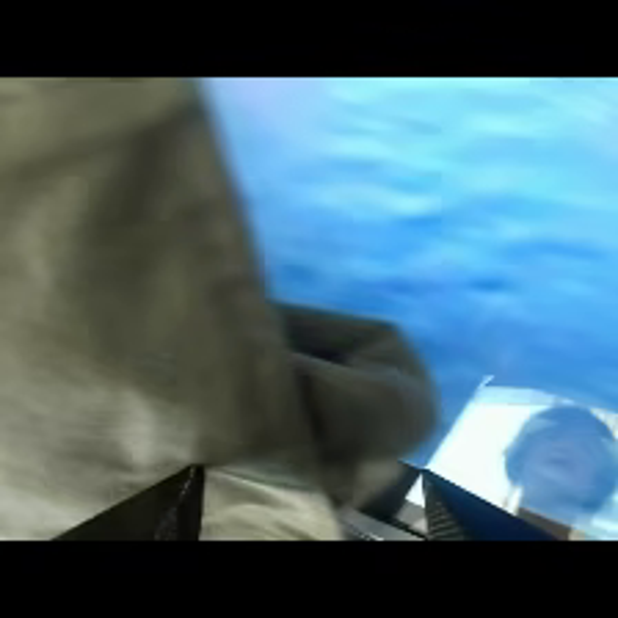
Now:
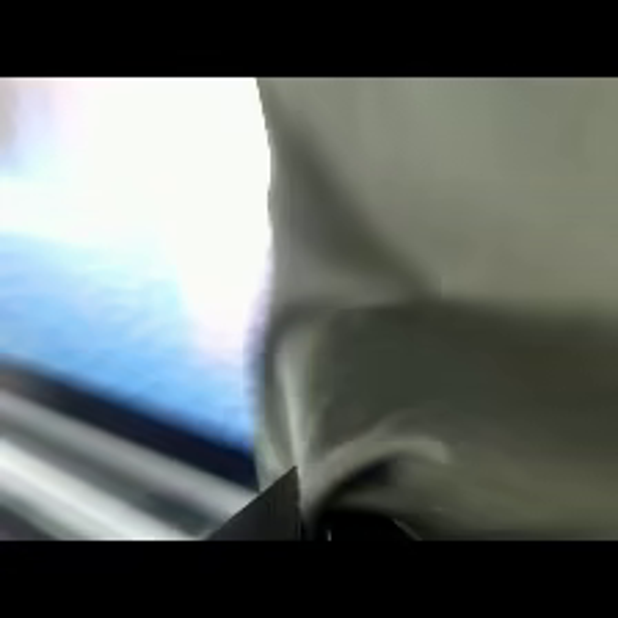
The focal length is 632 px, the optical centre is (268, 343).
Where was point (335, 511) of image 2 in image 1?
on the gripper
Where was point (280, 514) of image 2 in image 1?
on the gripper
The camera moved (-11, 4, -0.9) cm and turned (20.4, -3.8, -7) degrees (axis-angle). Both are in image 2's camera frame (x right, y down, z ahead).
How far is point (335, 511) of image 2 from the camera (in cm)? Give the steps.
Same point in image 1: it moves with the camera, so can't triangulate
Depth ≈ 12.8 cm
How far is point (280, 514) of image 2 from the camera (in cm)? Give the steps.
Same point in image 1: it moves with the camera, so can't triangulate
Depth ≈ 12.6 cm
